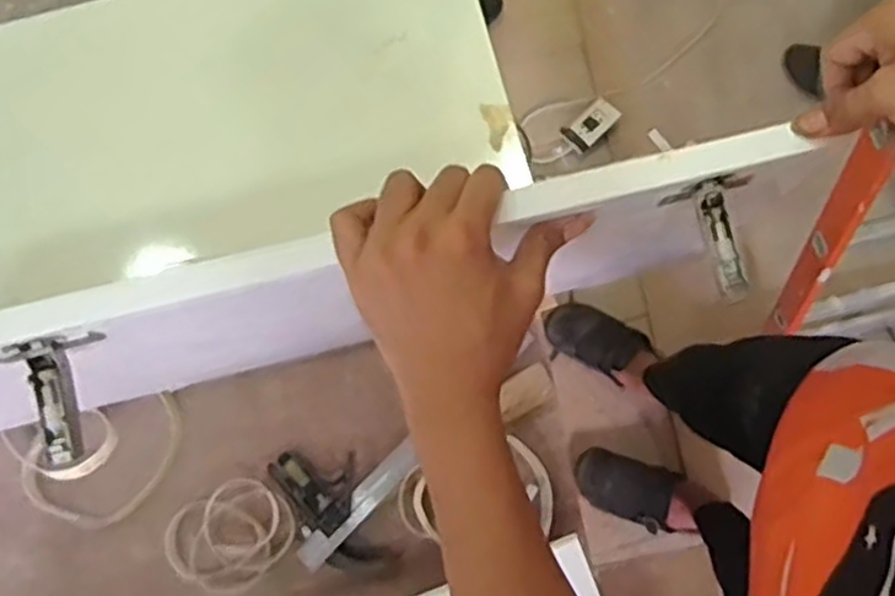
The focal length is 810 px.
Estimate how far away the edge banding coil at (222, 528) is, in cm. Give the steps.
Edge pixels: (173, 571), (287, 505)
Actual size: about 13.0 cm
Size in pixels = sqrt((287 - 173)^2 + (571 - 505)^2) = 132 px
Depth = focal length * actual size / size in pixels = 810 * 13.0 / 132 = 79.8 cm
